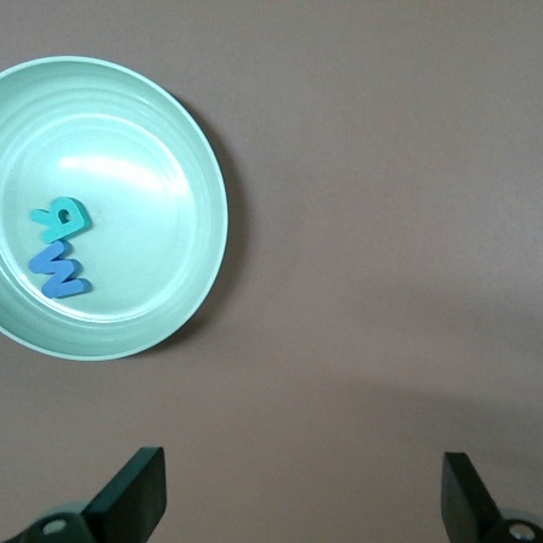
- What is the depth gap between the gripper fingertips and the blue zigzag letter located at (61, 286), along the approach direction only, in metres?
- 0.174 metres
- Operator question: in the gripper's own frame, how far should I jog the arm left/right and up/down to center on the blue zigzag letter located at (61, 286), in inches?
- left: 7.3 inches, up: 2.2 inches
